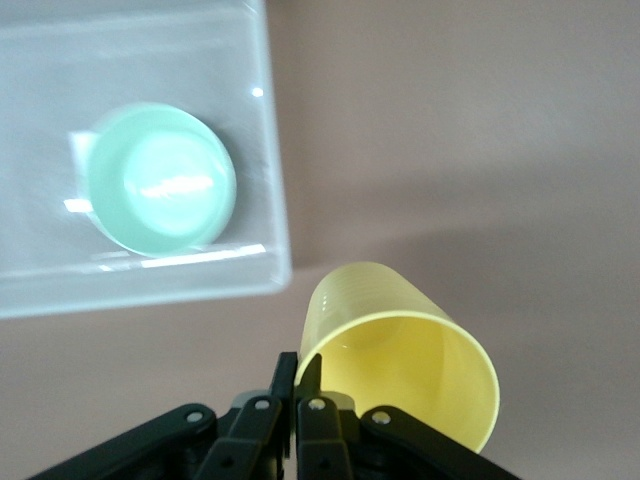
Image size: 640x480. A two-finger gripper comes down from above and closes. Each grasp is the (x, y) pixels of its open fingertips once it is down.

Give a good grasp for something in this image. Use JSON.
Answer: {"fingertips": [[99, 120], [140, 155]]}

